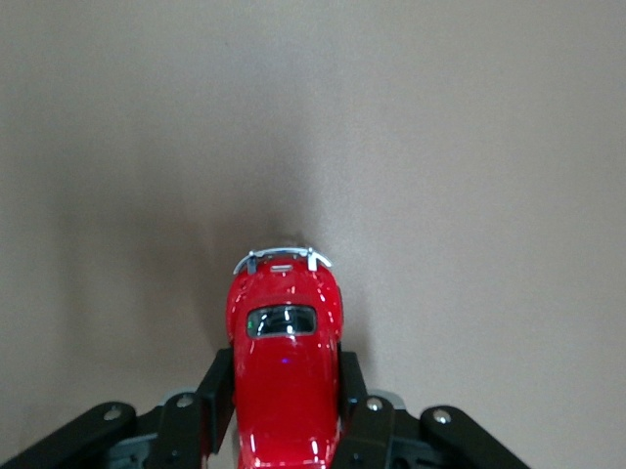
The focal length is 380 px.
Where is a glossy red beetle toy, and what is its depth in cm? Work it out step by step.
Pixel: (284, 307)
Opposite edges: (234, 358), (337, 358)
Size in the image = 337 - 234 = 103 px
Real size ≈ 3.8 cm
Distance from the camera = focal length · real size / size in the image = 380 · 3.8 / 103 = 14.0 cm
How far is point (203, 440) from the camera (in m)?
0.107
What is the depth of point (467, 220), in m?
0.178
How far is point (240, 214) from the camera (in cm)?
16.2
